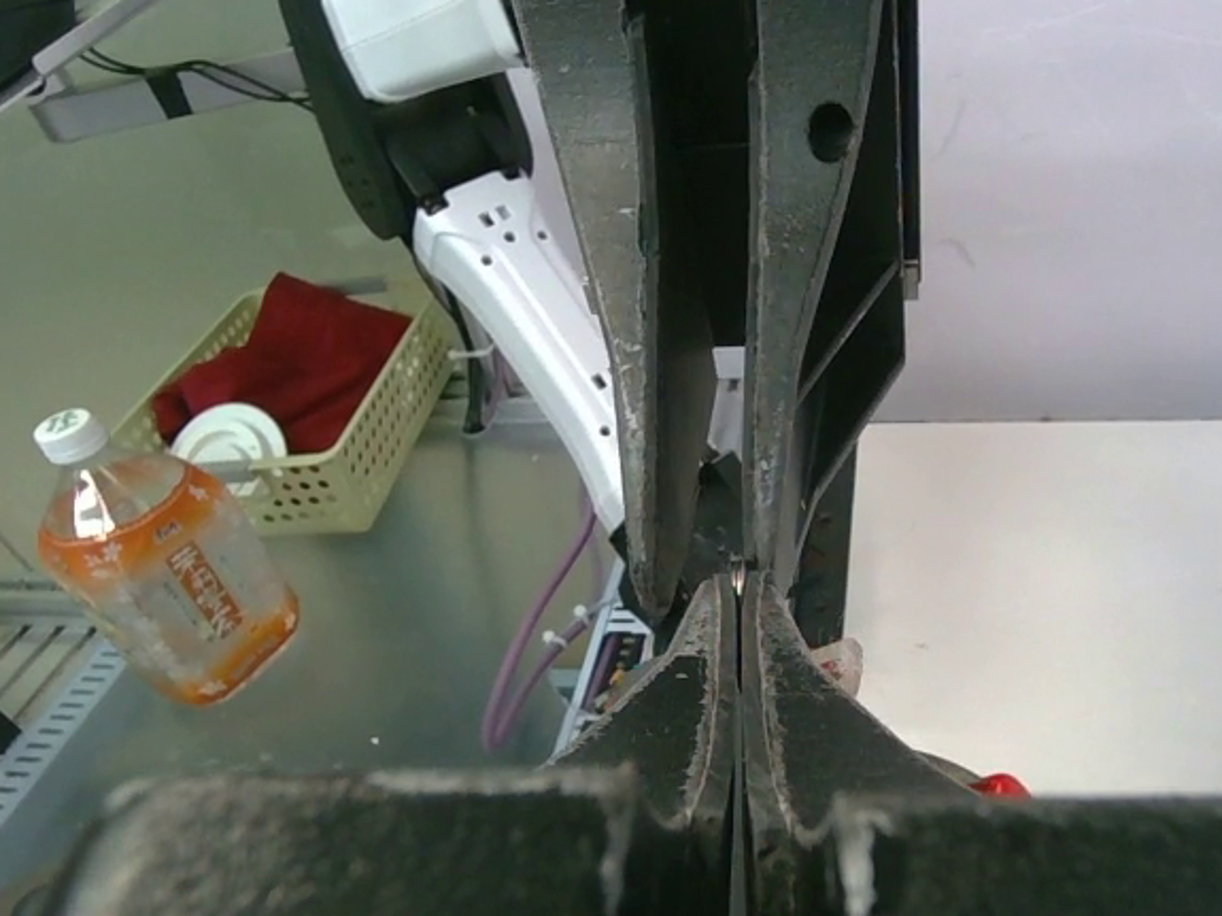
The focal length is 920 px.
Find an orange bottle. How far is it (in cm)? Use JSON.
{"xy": [156, 557], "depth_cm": 52.5}
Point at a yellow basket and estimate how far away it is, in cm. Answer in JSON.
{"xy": [307, 494], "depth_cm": 68.5}
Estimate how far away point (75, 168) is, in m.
0.967
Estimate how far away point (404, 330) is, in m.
0.851
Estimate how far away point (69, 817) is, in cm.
54.6
